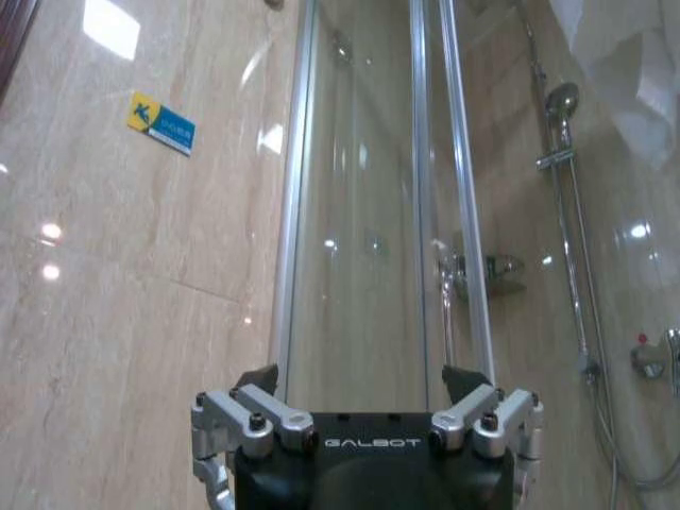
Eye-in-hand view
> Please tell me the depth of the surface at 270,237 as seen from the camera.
About 32.3 in.
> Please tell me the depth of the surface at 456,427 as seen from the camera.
About 4.9 in.
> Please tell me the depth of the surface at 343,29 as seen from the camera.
About 42.3 in.
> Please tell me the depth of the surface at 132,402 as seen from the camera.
About 22.5 in.
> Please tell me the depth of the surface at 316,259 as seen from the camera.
About 32.7 in.
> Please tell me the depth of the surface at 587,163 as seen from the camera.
About 43.8 in.
